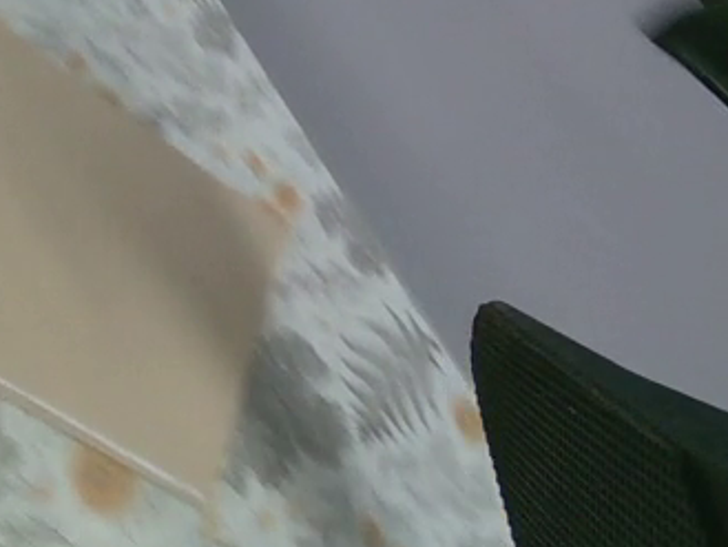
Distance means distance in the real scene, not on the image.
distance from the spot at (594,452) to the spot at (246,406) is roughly 0.565 m
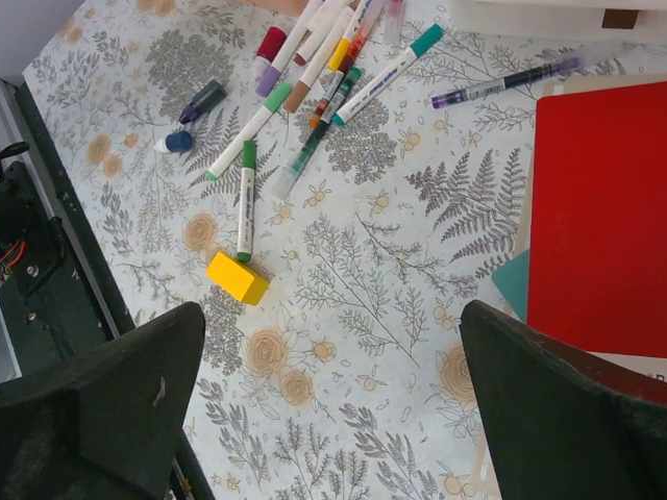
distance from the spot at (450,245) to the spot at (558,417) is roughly 0.271 m
